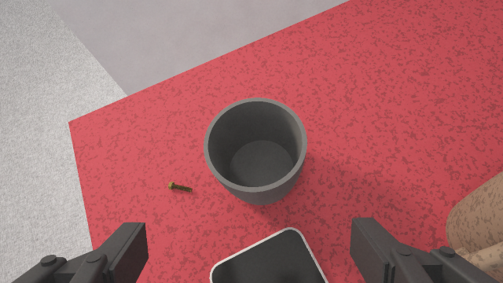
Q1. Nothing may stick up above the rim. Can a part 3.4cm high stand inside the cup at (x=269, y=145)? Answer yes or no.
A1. yes

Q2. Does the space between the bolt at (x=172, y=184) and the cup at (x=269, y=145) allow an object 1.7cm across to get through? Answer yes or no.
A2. yes

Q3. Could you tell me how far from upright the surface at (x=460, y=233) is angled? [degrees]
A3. 5

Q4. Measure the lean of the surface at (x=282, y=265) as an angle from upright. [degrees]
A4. 90

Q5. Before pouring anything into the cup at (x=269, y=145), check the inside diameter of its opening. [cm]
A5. 6.6

